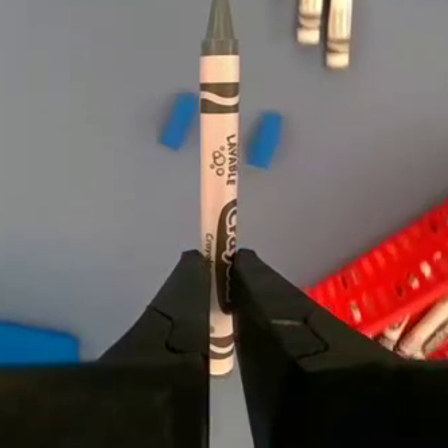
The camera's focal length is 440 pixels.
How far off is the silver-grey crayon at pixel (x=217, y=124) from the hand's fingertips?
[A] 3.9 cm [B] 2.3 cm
A

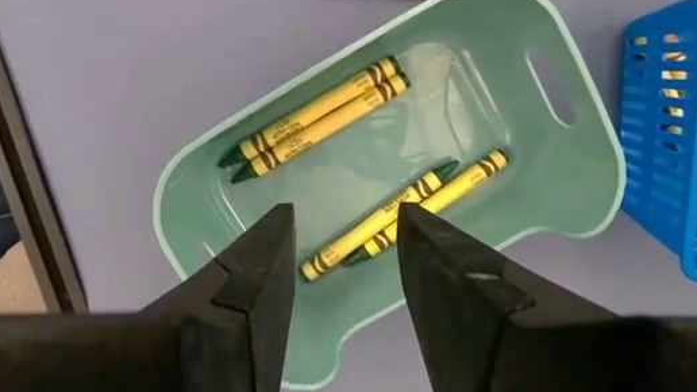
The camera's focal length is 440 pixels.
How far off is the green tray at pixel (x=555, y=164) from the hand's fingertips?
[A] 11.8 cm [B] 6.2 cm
A

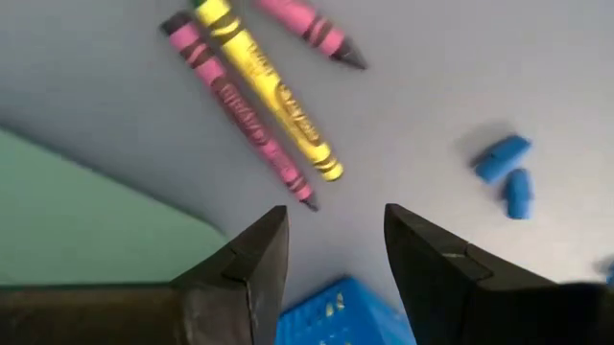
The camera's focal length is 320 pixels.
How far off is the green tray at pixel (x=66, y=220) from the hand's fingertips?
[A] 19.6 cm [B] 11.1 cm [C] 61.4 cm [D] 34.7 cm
B

